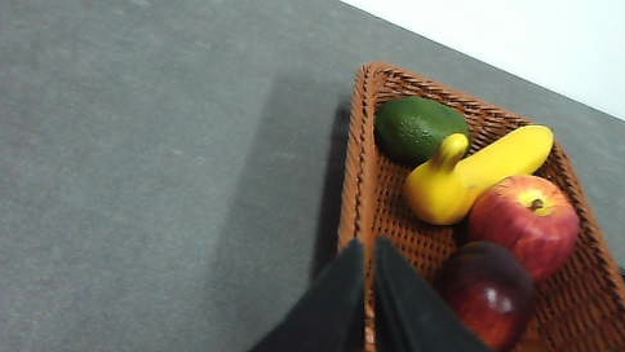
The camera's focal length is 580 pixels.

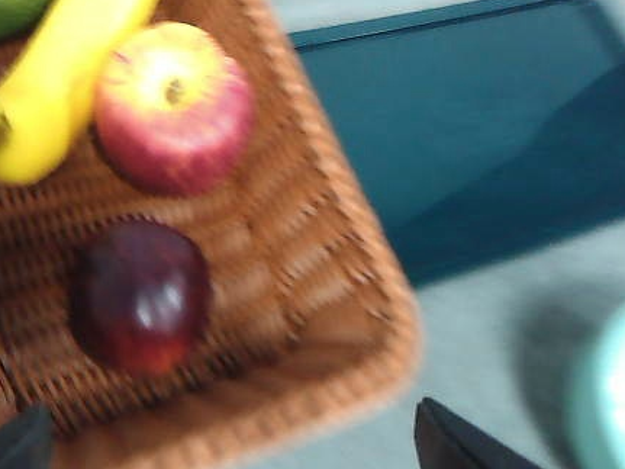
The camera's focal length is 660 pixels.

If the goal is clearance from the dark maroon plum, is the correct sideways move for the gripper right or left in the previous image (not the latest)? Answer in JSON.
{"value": "left"}

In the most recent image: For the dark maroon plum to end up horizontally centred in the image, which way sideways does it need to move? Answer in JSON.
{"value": "right"}

